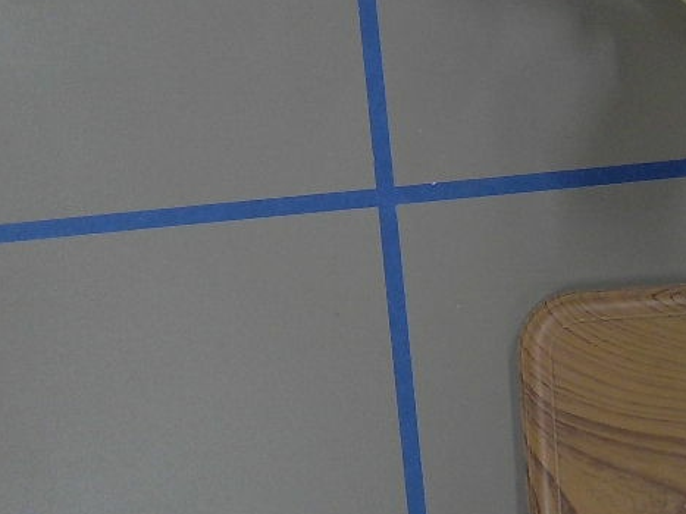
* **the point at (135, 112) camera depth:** 37 centimetres
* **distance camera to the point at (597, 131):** 37 centimetres
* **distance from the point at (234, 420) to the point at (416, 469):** 10 centimetres
